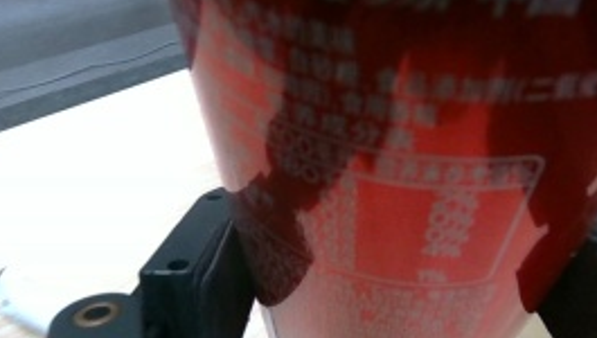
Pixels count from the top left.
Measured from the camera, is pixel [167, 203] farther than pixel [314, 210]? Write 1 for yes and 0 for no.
1
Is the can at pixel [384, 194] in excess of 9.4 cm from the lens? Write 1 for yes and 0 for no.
0
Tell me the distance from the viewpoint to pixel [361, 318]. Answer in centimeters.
Approximately 6.8 cm.
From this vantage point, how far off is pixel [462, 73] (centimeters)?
It's about 4.0 cm away.
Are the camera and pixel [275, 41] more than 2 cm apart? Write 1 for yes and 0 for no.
1
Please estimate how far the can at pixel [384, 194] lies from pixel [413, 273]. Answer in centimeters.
Estimated: 1.4 cm.
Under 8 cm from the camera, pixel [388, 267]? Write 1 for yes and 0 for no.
1
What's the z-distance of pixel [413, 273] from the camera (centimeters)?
I'd estimate 5.9 cm.
